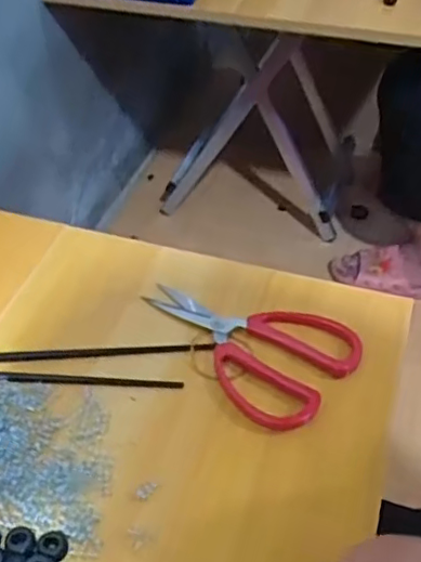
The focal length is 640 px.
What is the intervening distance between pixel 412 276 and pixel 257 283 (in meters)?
0.785

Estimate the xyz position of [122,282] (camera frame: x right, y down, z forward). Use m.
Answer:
(-0.072, 0.001, 0.524)

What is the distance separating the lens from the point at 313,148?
1.594m

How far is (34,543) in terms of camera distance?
352 millimetres

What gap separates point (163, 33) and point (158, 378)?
3.653 feet

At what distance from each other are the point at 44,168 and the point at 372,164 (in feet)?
2.738

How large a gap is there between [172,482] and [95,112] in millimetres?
998

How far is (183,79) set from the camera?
156.2cm

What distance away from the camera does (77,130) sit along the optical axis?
1.200 meters

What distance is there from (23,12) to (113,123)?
39.1 cm

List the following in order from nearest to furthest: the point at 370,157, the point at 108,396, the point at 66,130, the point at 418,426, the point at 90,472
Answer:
1. the point at 90,472
2. the point at 108,396
3. the point at 418,426
4. the point at 66,130
5. the point at 370,157

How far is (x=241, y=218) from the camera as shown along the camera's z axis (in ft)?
4.680

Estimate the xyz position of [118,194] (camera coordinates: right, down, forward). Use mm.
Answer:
(-208, -193, 1462)

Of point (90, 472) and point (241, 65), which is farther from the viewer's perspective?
point (241, 65)

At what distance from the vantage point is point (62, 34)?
106.9cm

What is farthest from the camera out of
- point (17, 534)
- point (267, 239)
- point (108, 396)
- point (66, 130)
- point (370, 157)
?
point (370, 157)

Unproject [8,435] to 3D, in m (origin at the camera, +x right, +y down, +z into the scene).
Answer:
(-0.132, 0.101, 0.406)

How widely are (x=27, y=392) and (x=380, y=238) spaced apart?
1.086m

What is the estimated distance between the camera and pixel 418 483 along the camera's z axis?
3.119ft

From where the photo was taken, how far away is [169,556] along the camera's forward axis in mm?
361

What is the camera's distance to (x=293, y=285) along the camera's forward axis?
1.742 ft

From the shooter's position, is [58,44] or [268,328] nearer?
[268,328]

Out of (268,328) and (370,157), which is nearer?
(268,328)
